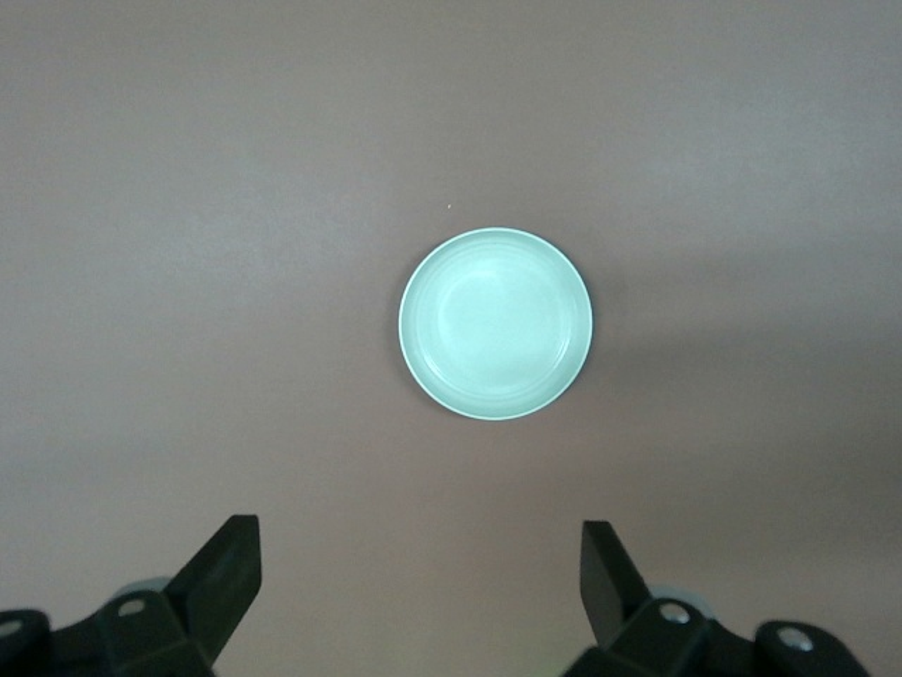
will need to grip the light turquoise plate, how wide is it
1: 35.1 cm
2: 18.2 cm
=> 2: 18.2 cm
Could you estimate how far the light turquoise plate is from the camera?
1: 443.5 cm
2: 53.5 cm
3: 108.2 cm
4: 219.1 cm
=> 2: 53.5 cm
